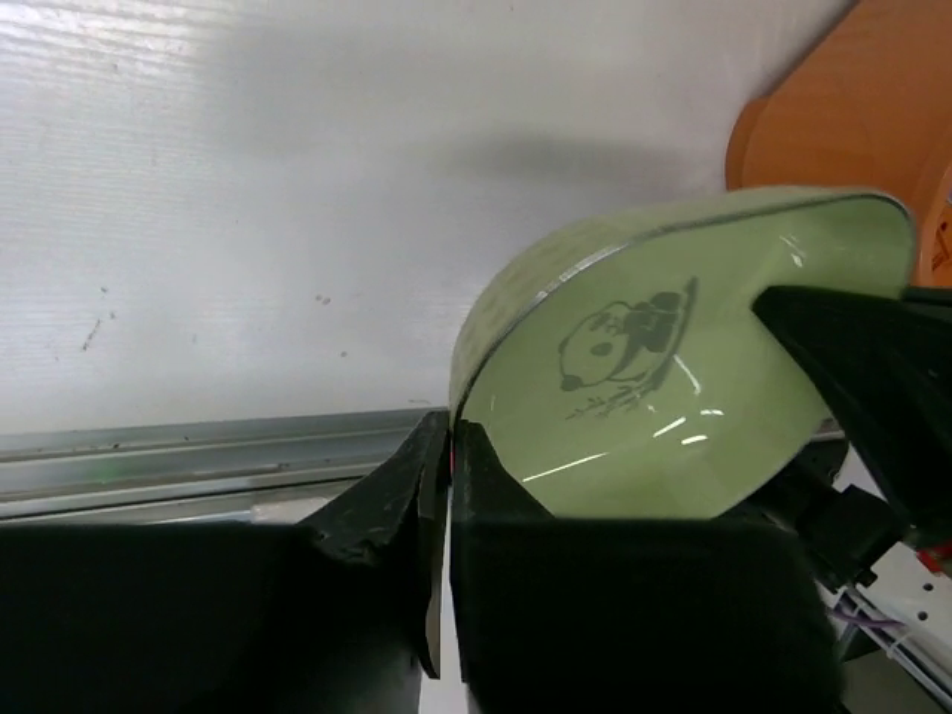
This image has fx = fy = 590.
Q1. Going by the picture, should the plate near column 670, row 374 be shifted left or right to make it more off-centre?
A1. right

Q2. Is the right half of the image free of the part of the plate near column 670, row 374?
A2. no

